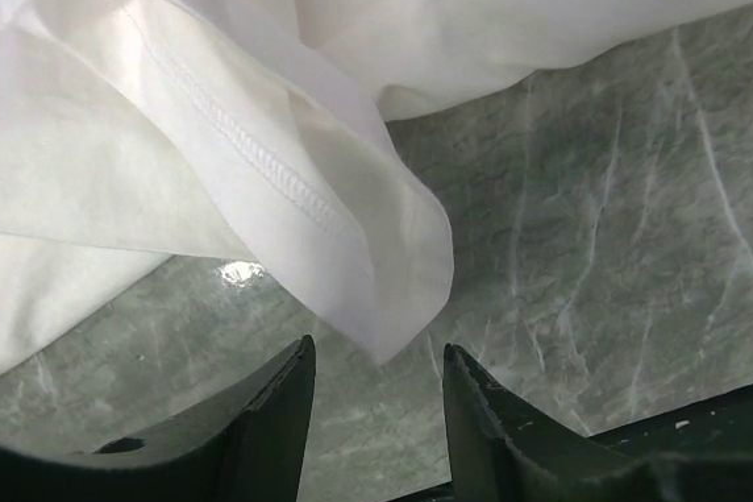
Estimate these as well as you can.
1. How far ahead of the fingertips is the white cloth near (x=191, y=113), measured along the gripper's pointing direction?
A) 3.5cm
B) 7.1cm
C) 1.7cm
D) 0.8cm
A)
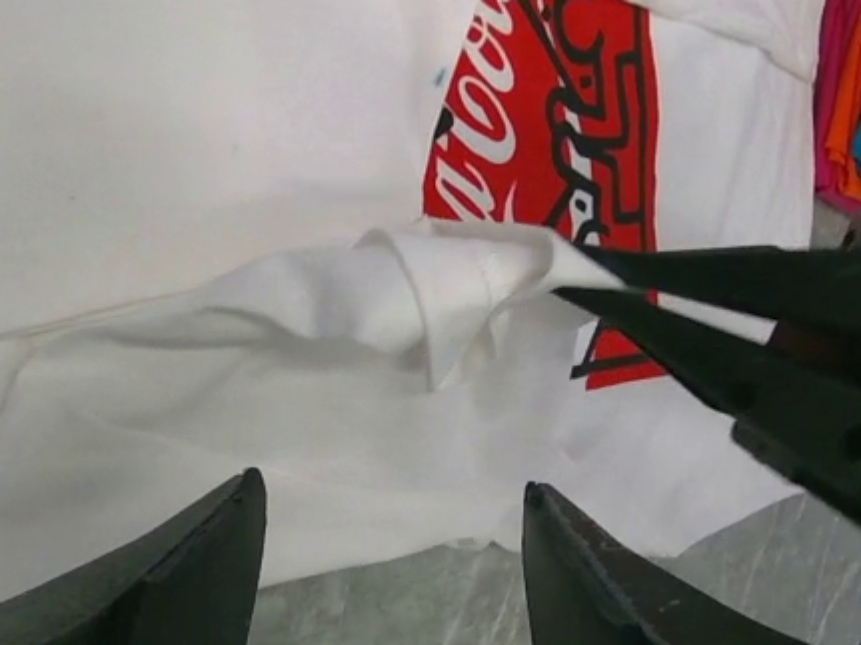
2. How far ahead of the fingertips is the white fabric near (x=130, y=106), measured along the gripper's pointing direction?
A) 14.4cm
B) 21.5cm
A)
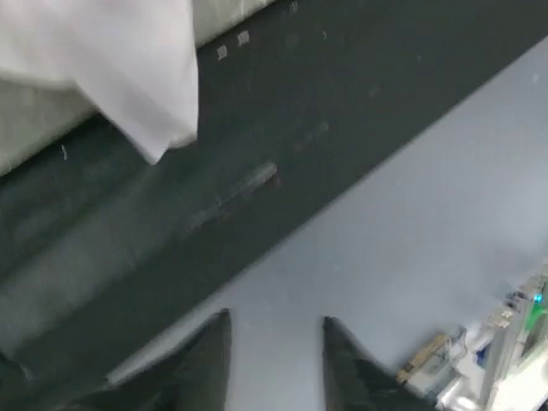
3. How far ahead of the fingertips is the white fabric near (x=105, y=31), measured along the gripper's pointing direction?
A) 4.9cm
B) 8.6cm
B)
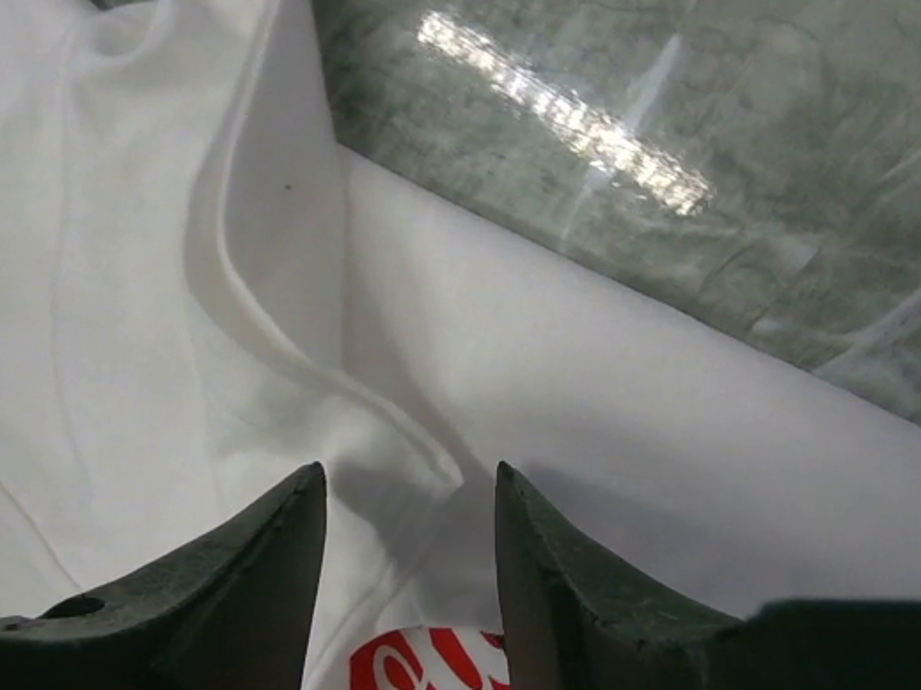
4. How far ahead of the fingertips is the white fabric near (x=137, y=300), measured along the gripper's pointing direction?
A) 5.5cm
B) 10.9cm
A)
